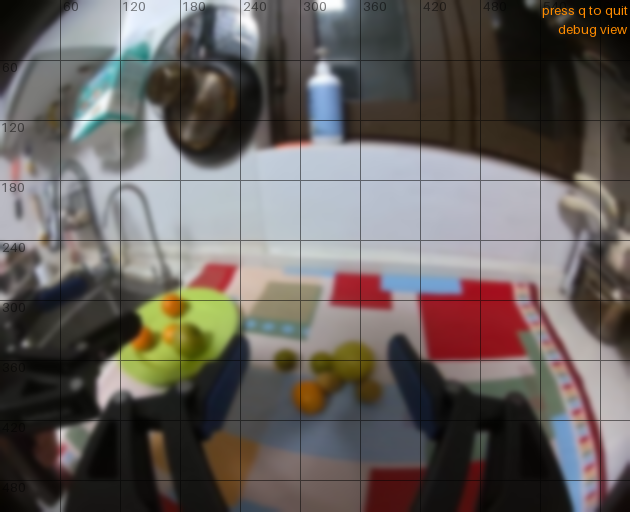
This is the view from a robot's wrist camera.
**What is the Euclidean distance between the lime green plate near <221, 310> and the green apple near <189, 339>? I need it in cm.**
9.9

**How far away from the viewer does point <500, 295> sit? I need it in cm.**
36.7

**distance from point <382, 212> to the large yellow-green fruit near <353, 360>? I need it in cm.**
27.0

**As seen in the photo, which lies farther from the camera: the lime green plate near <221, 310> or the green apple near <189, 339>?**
lime green plate

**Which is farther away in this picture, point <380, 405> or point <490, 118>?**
point <490, 118>

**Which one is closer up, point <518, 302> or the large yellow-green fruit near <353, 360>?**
large yellow-green fruit near <353, 360>

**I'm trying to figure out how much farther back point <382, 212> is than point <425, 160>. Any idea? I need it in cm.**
6.4

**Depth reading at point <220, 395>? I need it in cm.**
7.5

